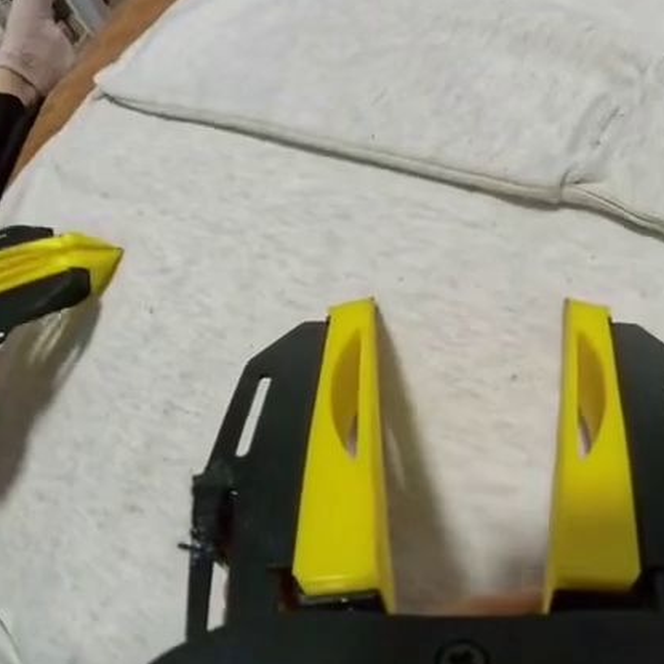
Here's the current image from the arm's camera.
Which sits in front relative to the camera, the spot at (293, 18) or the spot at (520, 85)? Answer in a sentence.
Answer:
Between the spot at (520, 85) and the spot at (293, 18), the nearer to the camera turns out to be the spot at (520, 85).
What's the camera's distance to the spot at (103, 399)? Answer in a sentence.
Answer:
Looking through the camera, the spot at (103, 399) is about 25.8cm away.
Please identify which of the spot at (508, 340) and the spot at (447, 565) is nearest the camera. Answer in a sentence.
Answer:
Of the spot at (508, 340) and the spot at (447, 565), the one in front from the camera's view is the spot at (447, 565).
